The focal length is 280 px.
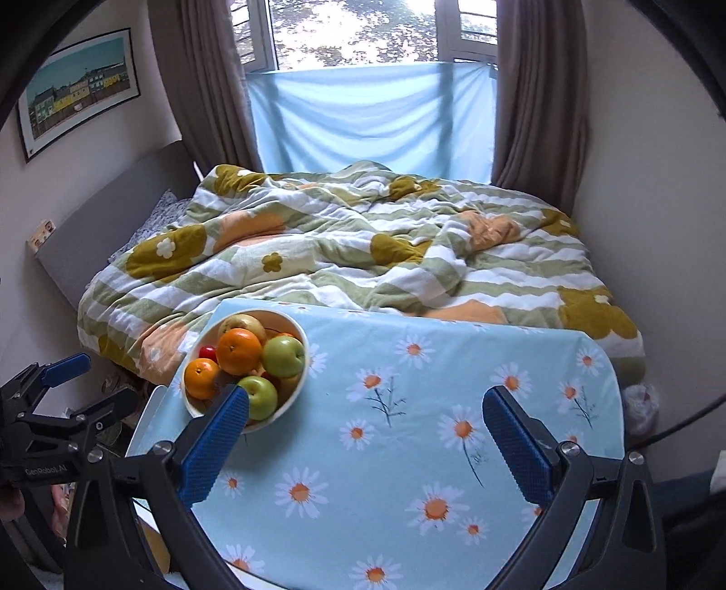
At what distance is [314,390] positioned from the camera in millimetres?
356

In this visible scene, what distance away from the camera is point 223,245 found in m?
0.86

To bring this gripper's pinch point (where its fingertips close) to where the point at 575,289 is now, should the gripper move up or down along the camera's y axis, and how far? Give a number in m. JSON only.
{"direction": "up", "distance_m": 0.093}

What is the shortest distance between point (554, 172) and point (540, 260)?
710 mm

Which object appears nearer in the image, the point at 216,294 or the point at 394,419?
the point at 394,419

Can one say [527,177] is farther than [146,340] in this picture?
Yes

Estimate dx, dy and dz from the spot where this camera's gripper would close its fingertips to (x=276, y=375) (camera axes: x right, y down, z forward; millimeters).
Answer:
(-106, 41, 189)

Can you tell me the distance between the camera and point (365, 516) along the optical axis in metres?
0.24

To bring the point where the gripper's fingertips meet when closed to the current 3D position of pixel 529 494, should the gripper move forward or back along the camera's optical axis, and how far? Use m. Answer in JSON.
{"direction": "back", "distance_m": 0.065}

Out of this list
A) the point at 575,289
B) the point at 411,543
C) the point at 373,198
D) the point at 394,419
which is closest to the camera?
the point at 411,543

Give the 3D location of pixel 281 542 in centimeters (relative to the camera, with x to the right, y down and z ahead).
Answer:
(-9.3, 26.0, 22.2)

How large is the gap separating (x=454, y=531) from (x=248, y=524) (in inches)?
9.25

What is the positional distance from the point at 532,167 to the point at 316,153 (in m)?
1.17

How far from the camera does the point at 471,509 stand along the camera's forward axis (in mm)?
234

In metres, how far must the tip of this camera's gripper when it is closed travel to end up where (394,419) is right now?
0.22

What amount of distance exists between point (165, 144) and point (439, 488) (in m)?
1.89

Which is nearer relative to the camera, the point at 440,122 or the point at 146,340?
the point at 146,340

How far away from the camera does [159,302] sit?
28.67 inches

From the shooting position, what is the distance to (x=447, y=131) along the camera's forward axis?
1.19m

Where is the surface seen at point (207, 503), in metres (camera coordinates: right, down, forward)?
(-0.198, 0.244, 0.248)

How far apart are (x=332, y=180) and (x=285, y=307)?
90.5 cm

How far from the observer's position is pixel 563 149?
916 mm

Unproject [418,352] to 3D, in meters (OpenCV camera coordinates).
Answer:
(0.076, 0.059, 0.382)

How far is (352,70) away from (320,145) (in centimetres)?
48.2

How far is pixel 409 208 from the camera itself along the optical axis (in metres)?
1.01

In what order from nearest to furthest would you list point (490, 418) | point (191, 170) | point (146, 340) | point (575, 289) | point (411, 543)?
1. point (490, 418)
2. point (411, 543)
3. point (575, 289)
4. point (146, 340)
5. point (191, 170)

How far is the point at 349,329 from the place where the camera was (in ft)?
1.38
